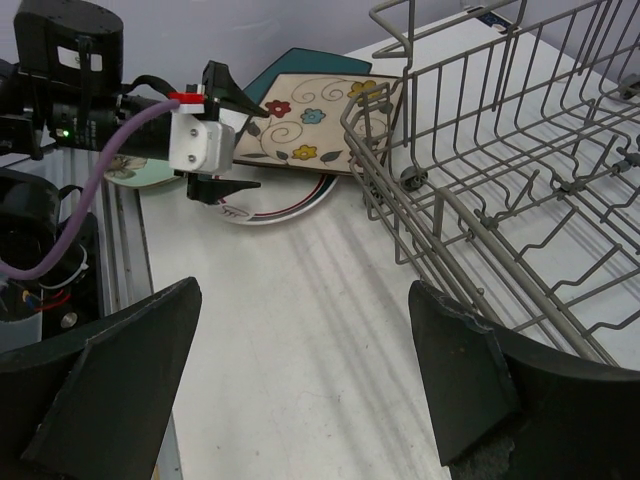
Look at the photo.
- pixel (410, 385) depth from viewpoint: 0.364m
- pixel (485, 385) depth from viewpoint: 0.085m
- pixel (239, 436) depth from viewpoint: 0.360m
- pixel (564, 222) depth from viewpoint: 0.397m
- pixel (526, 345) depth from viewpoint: 0.087m
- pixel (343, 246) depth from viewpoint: 0.468m
